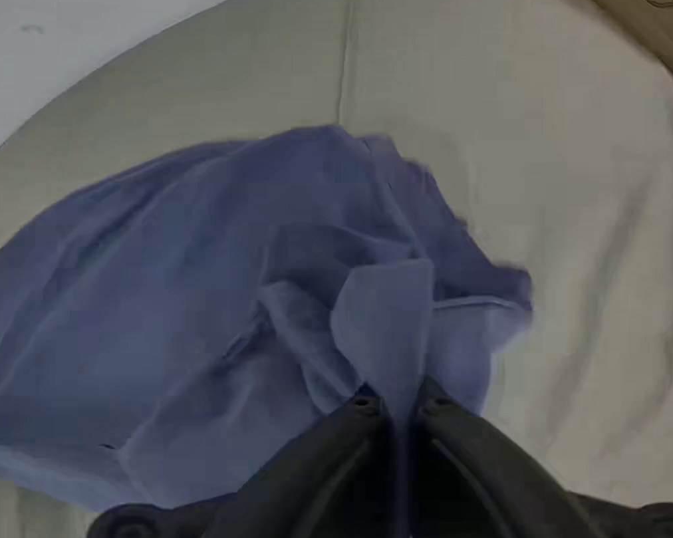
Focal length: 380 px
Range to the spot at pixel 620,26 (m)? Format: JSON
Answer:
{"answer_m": 0.285}
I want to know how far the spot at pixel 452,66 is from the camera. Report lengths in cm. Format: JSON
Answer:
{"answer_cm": 31.4}
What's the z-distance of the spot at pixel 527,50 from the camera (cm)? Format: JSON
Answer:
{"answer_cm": 30.0}
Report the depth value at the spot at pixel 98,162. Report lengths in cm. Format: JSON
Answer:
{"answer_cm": 43.3}
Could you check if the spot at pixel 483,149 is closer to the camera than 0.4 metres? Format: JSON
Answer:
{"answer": true}
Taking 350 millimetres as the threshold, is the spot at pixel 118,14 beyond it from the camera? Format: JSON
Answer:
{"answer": true}
